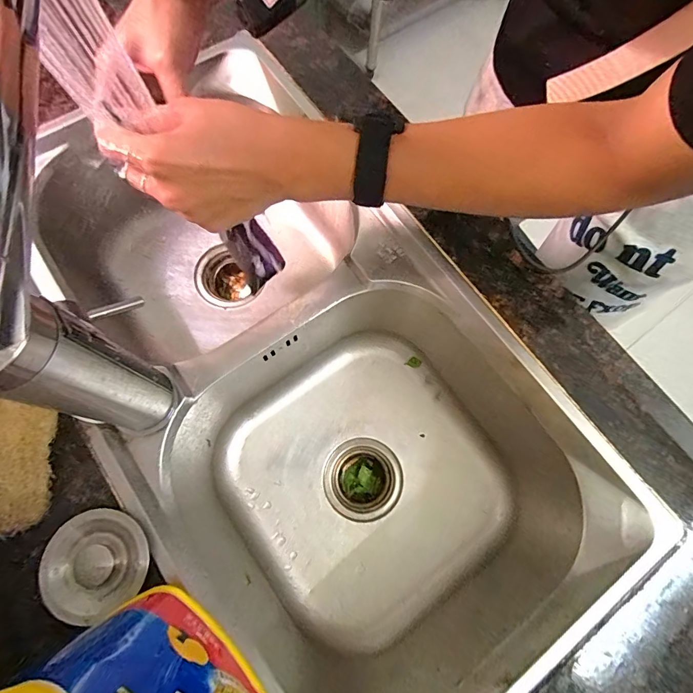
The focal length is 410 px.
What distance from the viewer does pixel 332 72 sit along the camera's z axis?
0.520m

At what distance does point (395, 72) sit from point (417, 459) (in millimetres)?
1776

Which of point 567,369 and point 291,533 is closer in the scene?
point 567,369

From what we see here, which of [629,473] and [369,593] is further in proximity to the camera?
[369,593]

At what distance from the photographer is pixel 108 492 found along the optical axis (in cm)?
36.5

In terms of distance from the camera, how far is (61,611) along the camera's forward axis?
32.2 centimetres

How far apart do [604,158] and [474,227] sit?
19.4cm

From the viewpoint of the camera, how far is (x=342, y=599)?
1.673 feet

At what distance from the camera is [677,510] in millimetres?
387

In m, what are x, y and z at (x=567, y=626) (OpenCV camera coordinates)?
(0.191, 0.242, 0.353)

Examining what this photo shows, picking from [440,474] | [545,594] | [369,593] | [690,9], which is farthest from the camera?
[440,474]

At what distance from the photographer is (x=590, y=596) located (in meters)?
0.363

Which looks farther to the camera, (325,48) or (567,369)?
(325,48)

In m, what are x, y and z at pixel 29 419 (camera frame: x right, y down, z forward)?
(-0.256, 0.059, 0.330)

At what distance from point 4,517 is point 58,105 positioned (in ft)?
1.509

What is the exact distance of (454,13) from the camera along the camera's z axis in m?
1.747

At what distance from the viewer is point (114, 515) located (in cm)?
35.4

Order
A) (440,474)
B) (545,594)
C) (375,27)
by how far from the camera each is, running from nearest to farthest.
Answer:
(545,594) → (440,474) → (375,27)

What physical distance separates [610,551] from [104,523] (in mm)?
457

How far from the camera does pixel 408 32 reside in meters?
1.685

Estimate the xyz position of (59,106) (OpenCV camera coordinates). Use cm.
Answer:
(-34.3, -28.6, 48.7)

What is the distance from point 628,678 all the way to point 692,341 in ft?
6.279

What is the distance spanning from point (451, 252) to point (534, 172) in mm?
175
